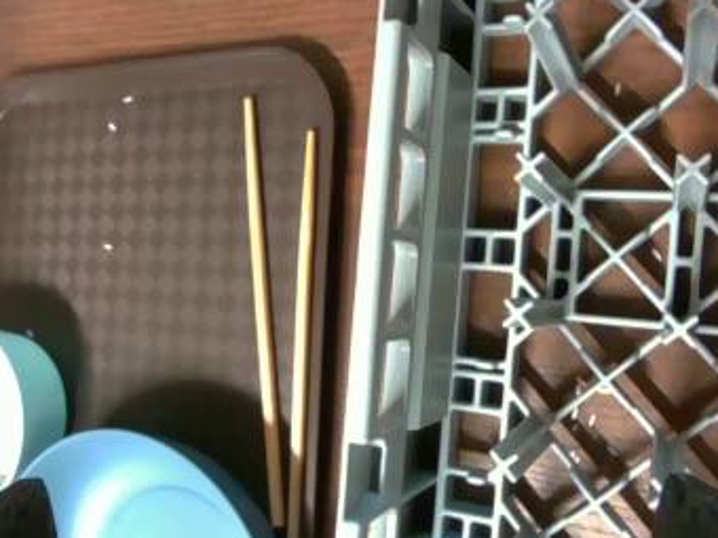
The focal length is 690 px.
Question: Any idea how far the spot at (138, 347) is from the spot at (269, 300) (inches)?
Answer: 3.9

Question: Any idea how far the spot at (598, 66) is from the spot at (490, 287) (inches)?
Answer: 4.4

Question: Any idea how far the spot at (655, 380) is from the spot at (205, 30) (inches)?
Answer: 12.3

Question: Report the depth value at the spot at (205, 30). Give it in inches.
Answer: 16.1

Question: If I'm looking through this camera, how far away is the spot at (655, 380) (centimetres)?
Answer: 29.6

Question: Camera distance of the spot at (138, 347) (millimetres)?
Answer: 417

